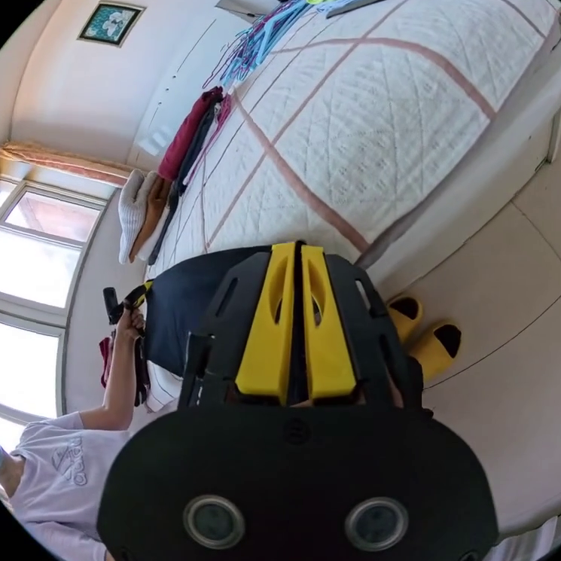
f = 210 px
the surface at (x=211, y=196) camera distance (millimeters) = 368
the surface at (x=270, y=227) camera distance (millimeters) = 225
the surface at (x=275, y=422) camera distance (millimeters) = 48
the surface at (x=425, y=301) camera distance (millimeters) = 551
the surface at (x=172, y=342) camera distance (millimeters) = 425
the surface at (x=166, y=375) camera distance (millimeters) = 537
